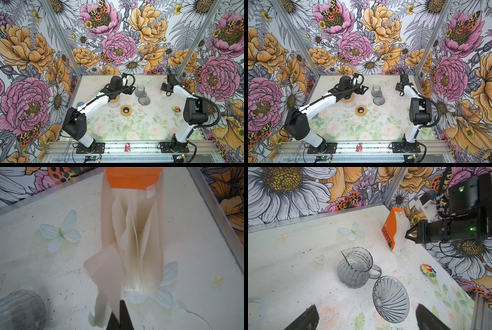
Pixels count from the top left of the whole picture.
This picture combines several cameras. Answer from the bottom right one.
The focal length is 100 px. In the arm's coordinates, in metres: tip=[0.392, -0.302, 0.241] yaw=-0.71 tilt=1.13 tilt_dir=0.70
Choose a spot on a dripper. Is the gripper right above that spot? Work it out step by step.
Dripper: pixel (392, 299)
Where the gripper would land: (339, 326)
Error right in the picture ≈ 0.147 m
Error up in the picture ≈ 0.064 m
Picture right, in the arm's axes = (cos(yaw), sin(yaw)) = (cos(-0.71), sin(-0.71)) = (0.758, -0.652)
Picture up, in the arm's axes = (-sin(yaw), cos(yaw)) = (0.652, 0.758)
Move = error right * picture right + error up * picture up = 0.147 * (0.758, -0.652) + 0.064 * (0.652, 0.758) = (0.153, -0.047) m
Goal = tip + move = (0.392, -0.302) + (0.153, -0.047) = (0.545, -0.349) m
Length of the move = sqrt(0.153^2 + (-0.047)^2) = 0.160 m
Lined up (within 0.02 m)? 0.160 >= 0.02, so no
